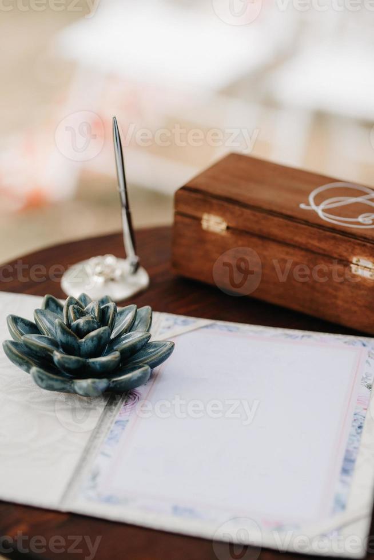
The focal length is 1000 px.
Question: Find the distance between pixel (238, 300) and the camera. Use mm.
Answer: 880 mm

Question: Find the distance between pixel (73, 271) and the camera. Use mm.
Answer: 908 mm

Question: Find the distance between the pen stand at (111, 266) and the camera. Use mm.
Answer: 894 mm

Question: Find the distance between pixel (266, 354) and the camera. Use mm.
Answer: 801 mm

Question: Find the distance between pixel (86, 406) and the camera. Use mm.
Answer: 744 mm

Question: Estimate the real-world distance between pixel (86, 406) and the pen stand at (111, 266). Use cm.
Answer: 18.4 cm

